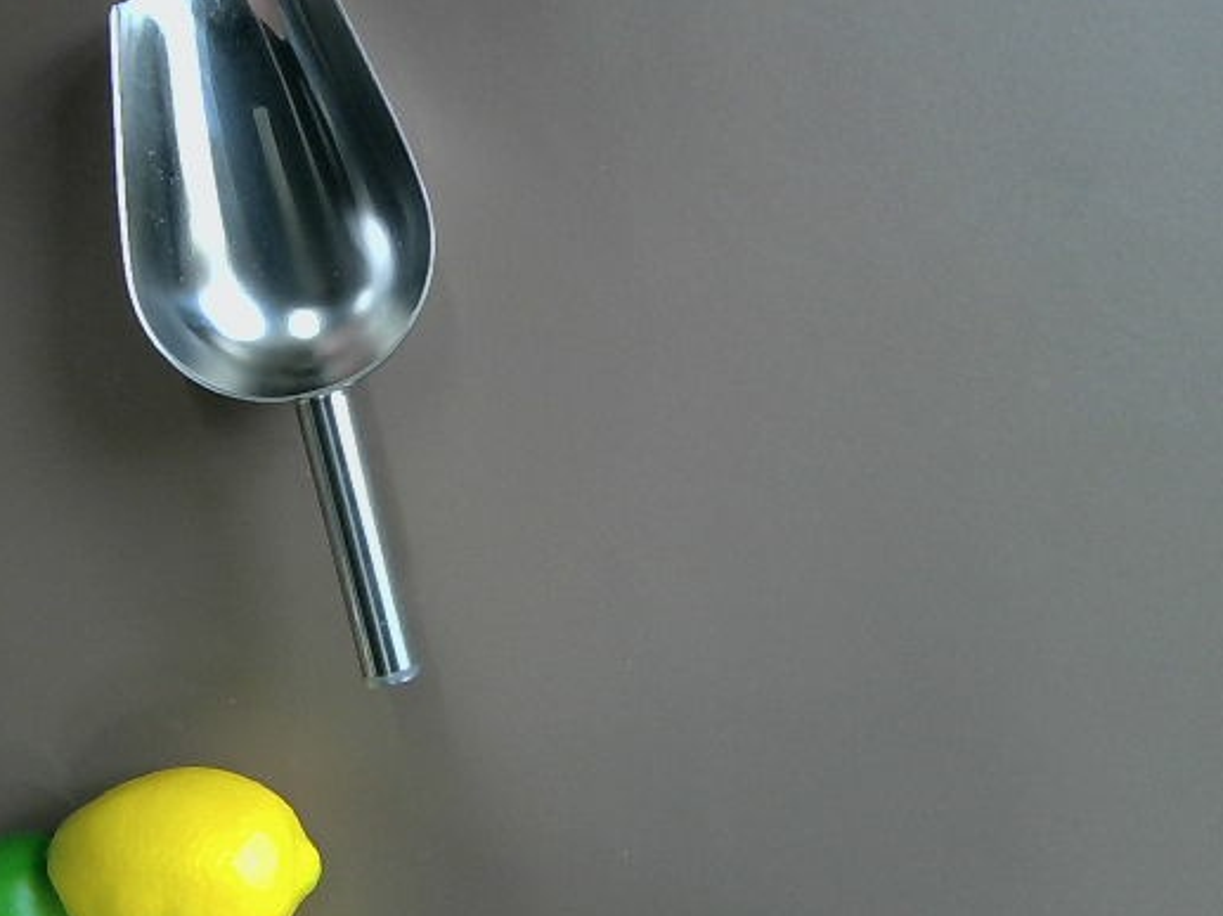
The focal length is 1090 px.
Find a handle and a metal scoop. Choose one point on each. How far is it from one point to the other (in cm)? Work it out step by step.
Handle: at (327, 422), depth ~ 34.1 cm
Metal scoop: at (275, 211), depth ~ 35.6 cm
Gap across the image ~ 7.1 cm
Depth gap = 35.6 - 34.1 = 1.5 cm
Total distance = sqrt(gap across the image**2 + depth gap**2) = sqrt(7.1**2 + 1.5**2) = 7.3 cm
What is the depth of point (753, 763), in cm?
41.4
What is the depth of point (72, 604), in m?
0.401
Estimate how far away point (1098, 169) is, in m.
0.378
